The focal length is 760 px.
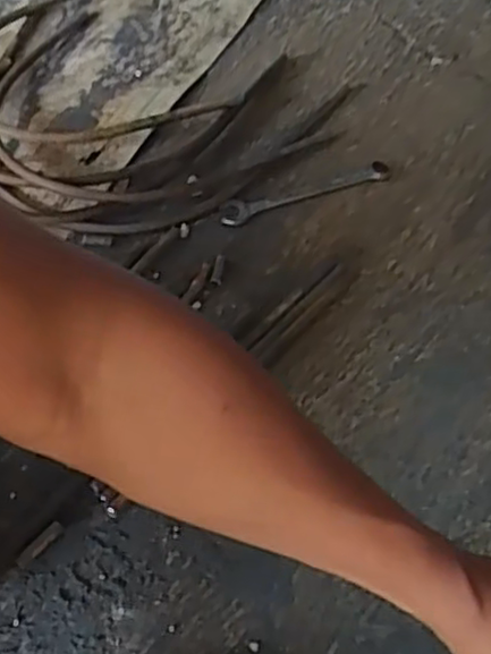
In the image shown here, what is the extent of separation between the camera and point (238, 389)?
12.25 inches

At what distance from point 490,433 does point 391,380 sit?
0.306 ft

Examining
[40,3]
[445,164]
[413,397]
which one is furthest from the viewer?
[40,3]

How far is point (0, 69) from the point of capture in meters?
0.922

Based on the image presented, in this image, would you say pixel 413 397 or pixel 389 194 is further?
pixel 389 194

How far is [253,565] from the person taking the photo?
0.584 m

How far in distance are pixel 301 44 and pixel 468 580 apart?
0.772 m

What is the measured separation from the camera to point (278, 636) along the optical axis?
21.62 inches

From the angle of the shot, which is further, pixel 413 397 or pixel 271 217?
pixel 271 217

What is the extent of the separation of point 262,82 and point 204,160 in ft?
0.498

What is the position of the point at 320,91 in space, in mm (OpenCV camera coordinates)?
(77, -260, 960)

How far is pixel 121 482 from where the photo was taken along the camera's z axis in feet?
1.012

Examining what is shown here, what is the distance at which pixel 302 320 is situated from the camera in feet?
2.419

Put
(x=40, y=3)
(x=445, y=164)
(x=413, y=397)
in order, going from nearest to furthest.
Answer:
1. (x=413, y=397)
2. (x=445, y=164)
3. (x=40, y=3)

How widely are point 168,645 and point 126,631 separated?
33mm

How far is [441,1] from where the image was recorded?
1063 mm

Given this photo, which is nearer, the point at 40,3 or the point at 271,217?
the point at 271,217

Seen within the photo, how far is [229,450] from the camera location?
309 millimetres

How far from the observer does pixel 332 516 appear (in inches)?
13.25

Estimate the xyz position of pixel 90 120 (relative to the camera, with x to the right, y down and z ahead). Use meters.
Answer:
(-0.180, -0.227, 0.893)

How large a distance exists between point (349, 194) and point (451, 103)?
189 mm

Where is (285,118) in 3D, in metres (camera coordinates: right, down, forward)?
(0.037, -0.225, 0.923)

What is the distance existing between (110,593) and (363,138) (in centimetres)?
58.0
